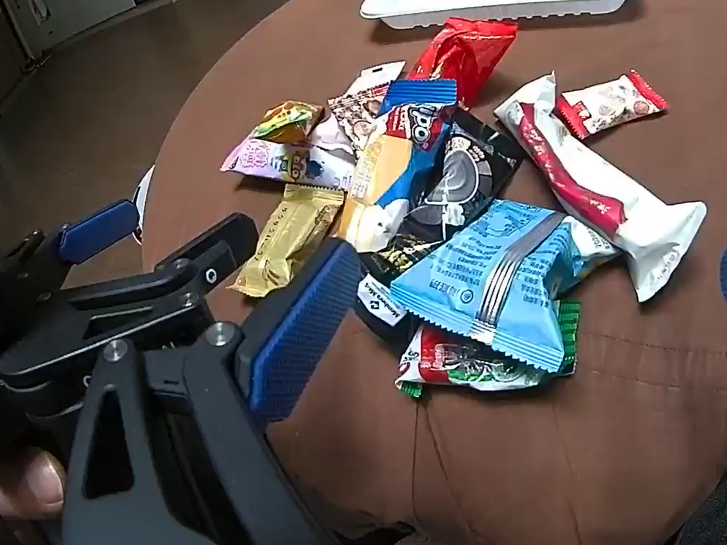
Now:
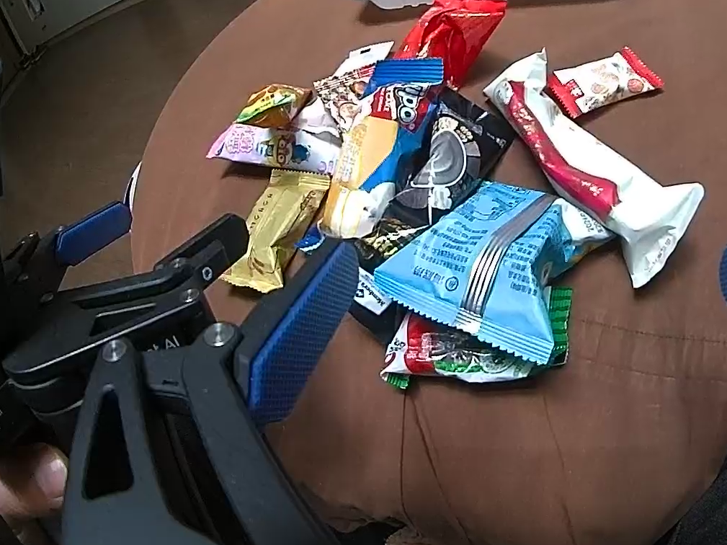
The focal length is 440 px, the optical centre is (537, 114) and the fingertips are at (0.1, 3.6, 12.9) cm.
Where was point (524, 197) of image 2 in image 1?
[535, 215]
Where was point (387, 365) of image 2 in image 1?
[401, 374]
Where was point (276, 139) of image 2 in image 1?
[290, 155]
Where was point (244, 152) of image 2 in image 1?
[258, 166]
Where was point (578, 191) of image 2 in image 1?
[587, 209]
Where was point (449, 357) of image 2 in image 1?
[462, 366]
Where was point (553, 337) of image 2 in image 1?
[563, 347]
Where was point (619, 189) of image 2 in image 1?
[625, 208]
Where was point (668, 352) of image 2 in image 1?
[673, 363]
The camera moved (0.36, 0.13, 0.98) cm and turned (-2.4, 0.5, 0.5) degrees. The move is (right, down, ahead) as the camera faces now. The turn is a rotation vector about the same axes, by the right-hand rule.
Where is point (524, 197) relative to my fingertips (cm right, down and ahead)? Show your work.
Same point in image 1: (535, 215)
Lens distortion: small
Corrected for the turn = (535, 215) rotated by (2.4, -0.5, -0.5) degrees = (532, 196)
Parallax in x = 532 - 524 = 8 px, too small to triangulate
Depth by eye: about 20.4 cm
Right of the camera = (x - centre x) * depth / focal length = (524 - 537) * 20.4 / 440 = -0.6 cm
Down from the camera = (y - centre y) * depth / focal length = (197 - 114) * 20.4 / 440 = 3.8 cm
Offset = (right, down, depth) - fingertips = (-0.6, 3.8, 20.4) - (0.1, 3.6, 12.9) = (-0.7, 0.2, 7.5) cm
Between the fingers? no
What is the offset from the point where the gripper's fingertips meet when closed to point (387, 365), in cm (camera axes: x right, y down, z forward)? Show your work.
Same point in image 1: (401, 374)
Lens distortion: too large to triangulate
Depth by eye: about 16.0 cm
Right of the camera: about -6.5 cm
Down from the camera: about 10.9 cm
Offset = (right, down, depth) - fingertips = (-6.5, 10.9, 16.0) - (0.1, 3.6, 12.9) = (-6.6, 7.3, 3.1) cm
Between the fingers? no
